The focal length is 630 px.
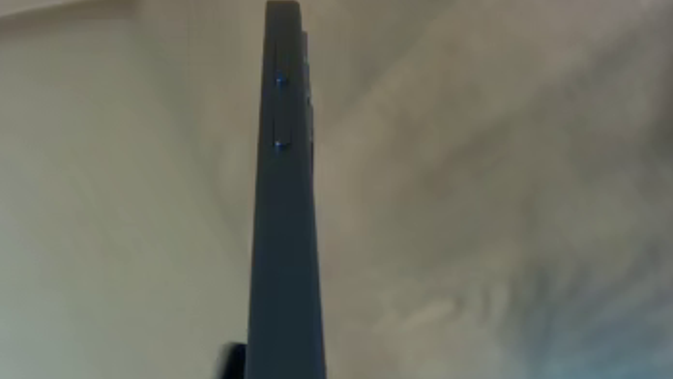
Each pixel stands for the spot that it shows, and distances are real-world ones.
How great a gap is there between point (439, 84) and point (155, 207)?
1.969ft

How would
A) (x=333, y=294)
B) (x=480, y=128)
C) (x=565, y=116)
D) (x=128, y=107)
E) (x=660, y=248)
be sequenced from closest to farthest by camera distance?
(x=660, y=248), (x=565, y=116), (x=480, y=128), (x=333, y=294), (x=128, y=107)

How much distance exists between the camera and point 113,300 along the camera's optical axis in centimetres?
84.3

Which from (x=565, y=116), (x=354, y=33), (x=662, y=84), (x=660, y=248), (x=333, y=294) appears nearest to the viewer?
(x=662, y=84)

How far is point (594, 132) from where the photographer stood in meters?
0.313

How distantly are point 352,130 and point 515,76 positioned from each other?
0.190 m

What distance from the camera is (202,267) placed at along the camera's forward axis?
2.952 feet

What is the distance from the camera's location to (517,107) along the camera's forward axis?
0.353 metres

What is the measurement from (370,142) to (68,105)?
22.58 inches

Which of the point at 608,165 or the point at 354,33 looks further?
the point at 354,33

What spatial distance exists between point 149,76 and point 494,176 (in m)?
0.694

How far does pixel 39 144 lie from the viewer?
0.866 m

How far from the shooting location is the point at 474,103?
15.00 inches

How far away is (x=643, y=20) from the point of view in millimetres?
274

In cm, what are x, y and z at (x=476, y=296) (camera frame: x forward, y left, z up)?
(44.3, -9.8, -7.6)

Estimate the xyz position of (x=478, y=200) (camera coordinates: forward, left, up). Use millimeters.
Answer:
(407, -90, -8)

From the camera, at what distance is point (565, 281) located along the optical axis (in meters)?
0.362

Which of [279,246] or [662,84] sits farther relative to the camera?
[662,84]

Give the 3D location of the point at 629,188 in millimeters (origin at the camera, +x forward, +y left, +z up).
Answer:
(305, -139, 0)

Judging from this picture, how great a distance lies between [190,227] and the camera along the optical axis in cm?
90.9

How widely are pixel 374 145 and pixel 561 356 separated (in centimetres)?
20.8

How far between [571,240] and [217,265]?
641 mm

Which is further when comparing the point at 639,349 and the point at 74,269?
the point at 74,269
